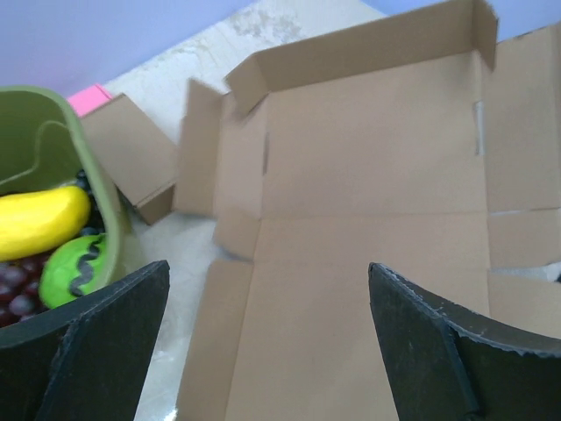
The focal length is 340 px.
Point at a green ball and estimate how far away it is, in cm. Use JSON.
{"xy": [71, 272], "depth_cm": 28.9}
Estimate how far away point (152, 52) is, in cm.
60.7
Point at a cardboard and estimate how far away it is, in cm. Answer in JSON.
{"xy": [361, 145], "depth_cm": 41.1}
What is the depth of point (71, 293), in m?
0.29
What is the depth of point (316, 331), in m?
0.38
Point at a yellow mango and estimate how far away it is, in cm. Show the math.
Pixel: (39, 221)
Endpoints: (39, 191), (48, 250)
Apparent size = √((48 − 39)² + (250 − 191)²) = 60 px
Physical size ≈ 6.0 cm
Depth = focal length × physical size ÷ apparent size = 340 × 6.0 ÷ 60 = 34.0 cm
